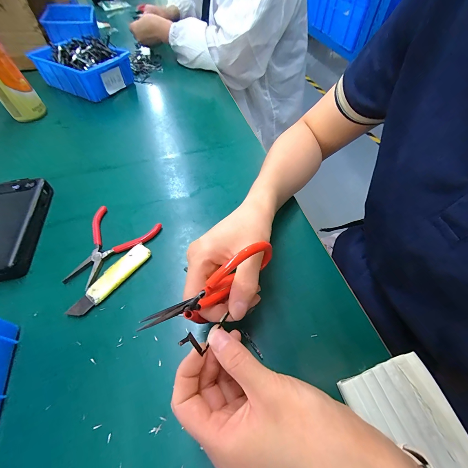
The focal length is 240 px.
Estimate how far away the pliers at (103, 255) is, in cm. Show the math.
Edge pixels: (101, 206), (64, 284)
Physical span parallel to the image plane ~ 11.3 cm
Apparent span = sqrt((101 - 64)**2 + (284 - 206)**2) = 86 px
Distance = focal length * physical span / apparent span = 240 * 11.3 / 86 = 31.5 cm
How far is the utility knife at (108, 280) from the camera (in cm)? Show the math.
Edge pixels: (71, 316), (146, 247)
Physical span parallel to the image plane ~ 12.0 cm
Apparent span = sqrt((146 - 71)**2 + (316 - 247)**2) = 102 px
Distance = focal length * physical span / apparent span = 240 * 12.0 / 102 = 28.2 cm
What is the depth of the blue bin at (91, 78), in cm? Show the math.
Edge pixels: (26, 55), (129, 55)
Physical span parallel to the image plane ~ 23.7 cm
Apparent span = 129 - 26 = 103 px
Distance = focal length * physical span / apparent span = 240 * 23.7 / 103 = 55.2 cm
